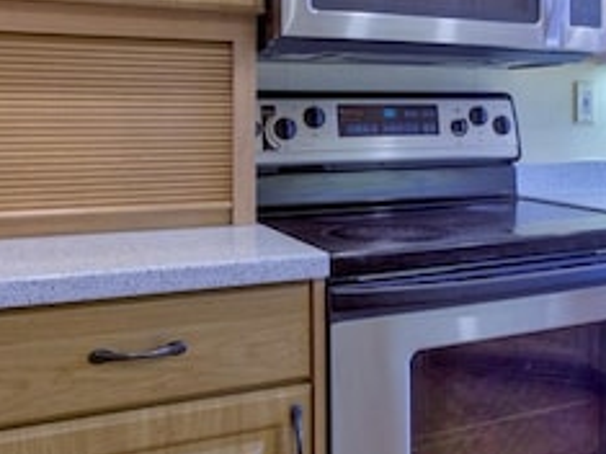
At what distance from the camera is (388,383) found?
4.47 feet

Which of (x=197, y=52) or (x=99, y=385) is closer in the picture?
(x=99, y=385)

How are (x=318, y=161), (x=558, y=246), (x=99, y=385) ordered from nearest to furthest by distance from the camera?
(x=99, y=385) → (x=558, y=246) → (x=318, y=161)

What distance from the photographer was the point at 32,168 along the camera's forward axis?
1.53m

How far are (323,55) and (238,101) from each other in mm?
217

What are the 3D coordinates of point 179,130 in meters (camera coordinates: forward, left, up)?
(1.60, 0.23, 0.19)

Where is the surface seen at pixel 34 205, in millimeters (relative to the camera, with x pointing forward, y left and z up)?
(1531, 474, 48)

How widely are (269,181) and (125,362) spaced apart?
63 centimetres

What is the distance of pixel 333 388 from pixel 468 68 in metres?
1.01

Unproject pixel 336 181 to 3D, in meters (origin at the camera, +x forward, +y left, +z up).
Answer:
(1.79, -0.08, 0.10)

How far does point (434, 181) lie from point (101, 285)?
0.94 metres

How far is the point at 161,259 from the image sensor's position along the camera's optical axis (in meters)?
1.29

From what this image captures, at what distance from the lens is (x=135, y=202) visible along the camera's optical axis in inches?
62.5

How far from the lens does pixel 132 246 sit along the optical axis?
4.64ft

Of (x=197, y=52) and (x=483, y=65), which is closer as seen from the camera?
(x=197, y=52)

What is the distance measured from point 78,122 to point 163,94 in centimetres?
16

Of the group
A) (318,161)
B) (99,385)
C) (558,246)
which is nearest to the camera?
(99,385)

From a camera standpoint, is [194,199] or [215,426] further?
[194,199]

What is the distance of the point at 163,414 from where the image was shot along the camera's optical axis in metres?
1.26

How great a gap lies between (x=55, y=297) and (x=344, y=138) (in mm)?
808

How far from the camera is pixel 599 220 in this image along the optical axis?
5.27 ft

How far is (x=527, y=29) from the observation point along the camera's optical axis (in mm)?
1670

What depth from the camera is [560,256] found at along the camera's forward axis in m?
1.46
